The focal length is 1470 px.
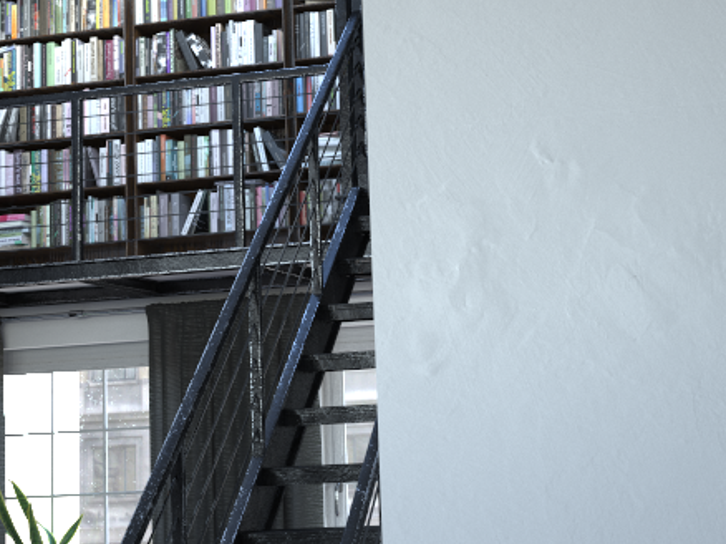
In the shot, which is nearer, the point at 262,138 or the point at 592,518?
the point at 592,518

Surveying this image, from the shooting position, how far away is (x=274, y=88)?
7690mm

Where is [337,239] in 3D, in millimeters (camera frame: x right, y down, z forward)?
(-87, -115, 5228)

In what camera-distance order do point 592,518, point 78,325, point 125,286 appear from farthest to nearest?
point 78,325 → point 125,286 → point 592,518

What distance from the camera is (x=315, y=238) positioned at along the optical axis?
502 centimetres

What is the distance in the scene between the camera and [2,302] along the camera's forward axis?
8203mm

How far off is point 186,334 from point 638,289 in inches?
213

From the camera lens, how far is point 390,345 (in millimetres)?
2795

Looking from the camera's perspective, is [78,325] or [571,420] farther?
[78,325]

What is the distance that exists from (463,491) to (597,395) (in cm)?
31

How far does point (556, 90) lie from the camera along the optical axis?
274 cm

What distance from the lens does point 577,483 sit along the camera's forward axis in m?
2.66

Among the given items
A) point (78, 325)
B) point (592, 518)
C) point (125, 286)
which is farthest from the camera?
point (78, 325)

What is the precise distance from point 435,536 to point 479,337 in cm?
38

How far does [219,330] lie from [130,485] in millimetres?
4174

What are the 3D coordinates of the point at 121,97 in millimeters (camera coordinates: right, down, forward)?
(-1273, -933, 7962)

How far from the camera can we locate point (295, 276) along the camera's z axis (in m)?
7.44

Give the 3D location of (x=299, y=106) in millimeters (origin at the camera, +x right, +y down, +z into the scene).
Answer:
(-324, -852, 7626)

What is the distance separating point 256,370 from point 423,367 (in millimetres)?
1741

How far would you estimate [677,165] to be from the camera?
265 cm

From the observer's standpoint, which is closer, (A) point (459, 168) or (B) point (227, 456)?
(A) point (459, 168)

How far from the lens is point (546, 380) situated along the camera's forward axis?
8.83ft

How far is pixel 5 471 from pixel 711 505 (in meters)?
6.21
